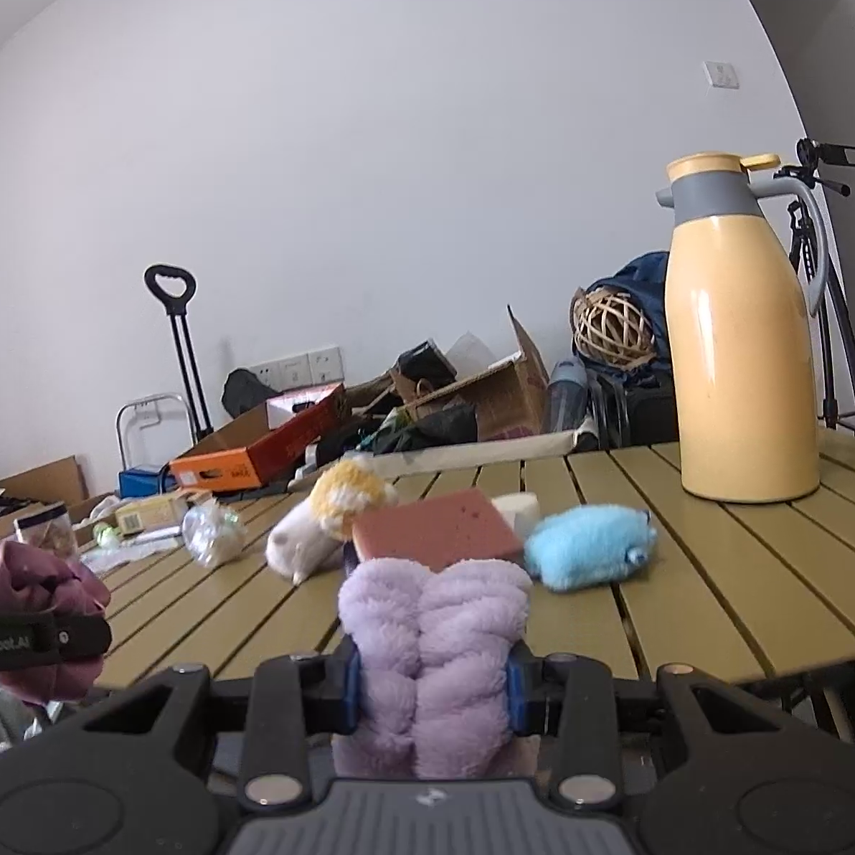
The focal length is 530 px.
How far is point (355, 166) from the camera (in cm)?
116.4
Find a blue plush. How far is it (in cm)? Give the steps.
Pixel: (589, 545)
Endpoints: (525, 559), (655, 531)
Apparent size = sqrt((655 - 525)^2 + (559 - 531)^2) = 133 px
Actual size ≈ 8.7 cm
Distance from the camera = focal length * actual size / apparent size = 530 * 8.7 / 133 = 34.7 cm
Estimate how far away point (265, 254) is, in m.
1.259
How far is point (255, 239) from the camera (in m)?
1.250
